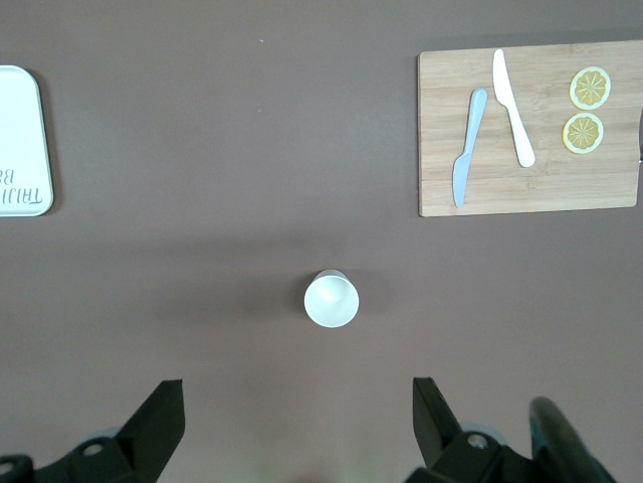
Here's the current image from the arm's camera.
Prompt: check: width of the cup < 0.17 m?
(1) No (2) Yes
Response: 2

Prompt: In this picture, how far from the camera is the wooden cutting board?
(1) 0.594 m (2) 0.309 m
Response: 1

Prompt: In the actual world, the cup at (x=332, y=299) is how far from the wooden cutting board at (x=566, y=180)?
(1) 0.404 m (2) 0.184 m
Response: 1

